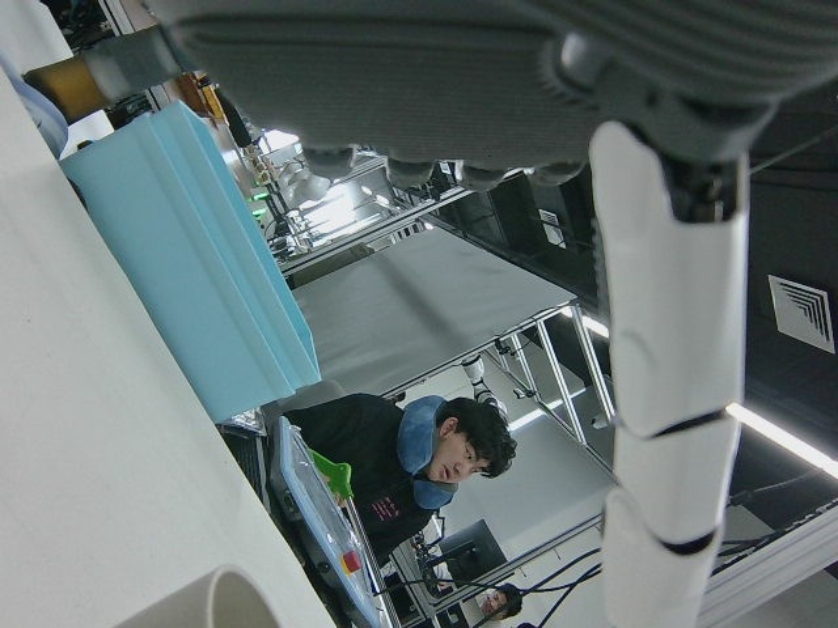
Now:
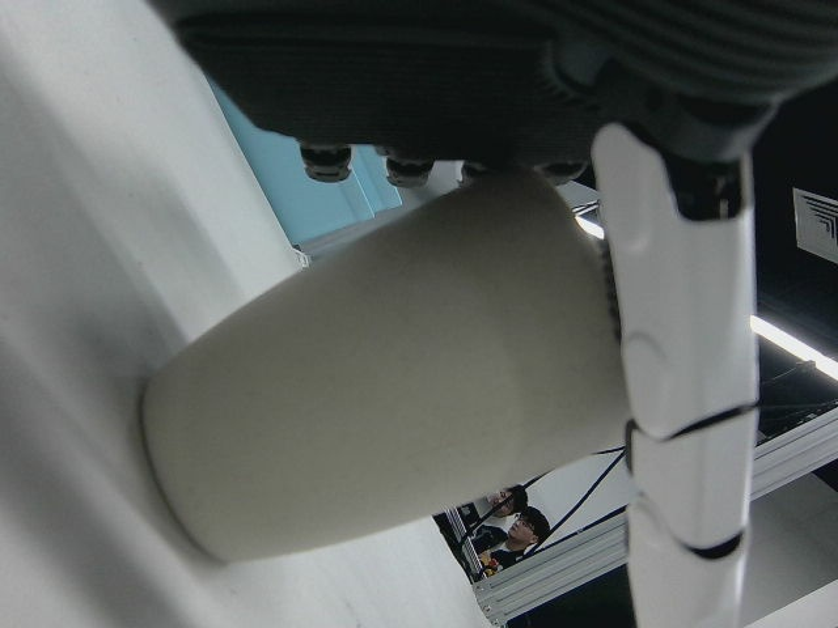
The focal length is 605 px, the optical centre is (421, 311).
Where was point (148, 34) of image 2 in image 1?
[49, 294]
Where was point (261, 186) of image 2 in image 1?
[183, 372]
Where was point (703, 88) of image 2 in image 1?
on the gripper
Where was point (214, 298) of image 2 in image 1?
[47, 593]
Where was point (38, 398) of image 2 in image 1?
out of view
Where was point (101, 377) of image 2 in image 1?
out of view
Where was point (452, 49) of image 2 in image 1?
on the gripper
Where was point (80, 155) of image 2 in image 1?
out of view
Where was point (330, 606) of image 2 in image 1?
out of view
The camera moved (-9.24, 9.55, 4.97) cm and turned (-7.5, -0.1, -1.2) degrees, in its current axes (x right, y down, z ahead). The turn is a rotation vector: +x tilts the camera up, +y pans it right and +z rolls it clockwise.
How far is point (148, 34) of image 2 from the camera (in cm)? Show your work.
In image 1: (49, 294)
Lens distortion: small
Corrected for the turn = (49, 294) rotated by (7.5, 0.1, 1.2) degrees = (47, 206)
Parallax in y = 206 − 34 = 172 px
Pixels from centre = 206 − 311 = -105 px
Depth = (focal length × move down − pixels from centre × move ahead) / parallax = (605 × 9.55 − (-105) × 4.97) / 172 = (5777.75 − (-521.85)) / 172 = 6299.6 / 172 = 36.6 cm
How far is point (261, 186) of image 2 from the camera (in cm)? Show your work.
In image 1: (183, 372)
Lens distortion: small
Corrected for the turn = (183, 372) rotated by (7.5, 0.1, 1.2) degrees = (185, 288)
Parallax in y = 288 − 186 = 102 px
Pixels from centre = 288 − 311 = -23 px
Depth = (focal length × move down − pixels from centre × move ahead) / parallax = (605 × 9.55 − (-23) × 4.97) / 102 = (5777.75 − (-114.31)) / 102 = 5892.06 / 102 = 57.8 cm
